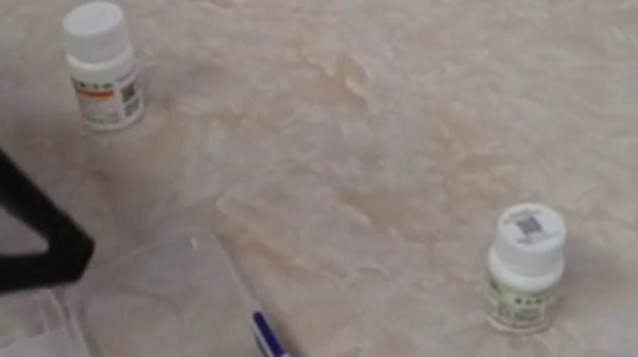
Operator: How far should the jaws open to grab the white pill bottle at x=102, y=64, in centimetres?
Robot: approx. 3.2 cm
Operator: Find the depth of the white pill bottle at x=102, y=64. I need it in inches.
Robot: approx. 17.6 in
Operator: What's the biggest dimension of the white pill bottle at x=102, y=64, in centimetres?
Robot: approx. 6.3 cm
